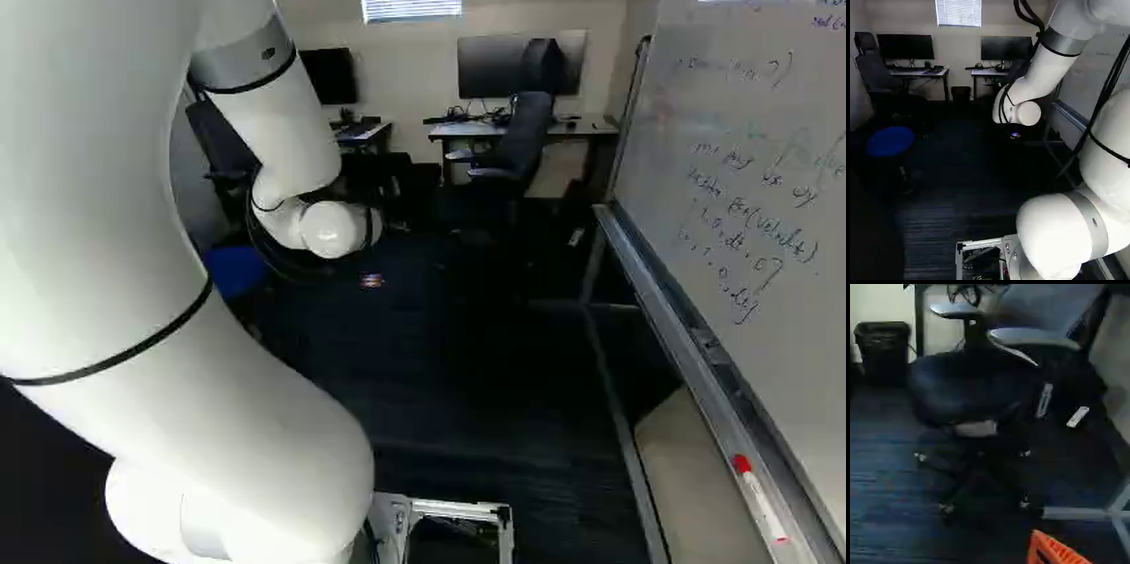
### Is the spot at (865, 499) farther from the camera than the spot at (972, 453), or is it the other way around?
The spot at (972, 453).

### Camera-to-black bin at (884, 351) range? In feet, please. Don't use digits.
Six feet.

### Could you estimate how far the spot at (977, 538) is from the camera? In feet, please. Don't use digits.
Four feet.

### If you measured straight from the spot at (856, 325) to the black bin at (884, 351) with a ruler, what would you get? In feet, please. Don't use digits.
One foot.

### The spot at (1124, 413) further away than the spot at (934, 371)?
Yes.

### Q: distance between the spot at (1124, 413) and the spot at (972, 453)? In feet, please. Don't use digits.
Three feet.

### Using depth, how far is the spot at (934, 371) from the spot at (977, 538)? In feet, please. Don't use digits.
Two feet.

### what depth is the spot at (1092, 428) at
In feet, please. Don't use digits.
Six feet.

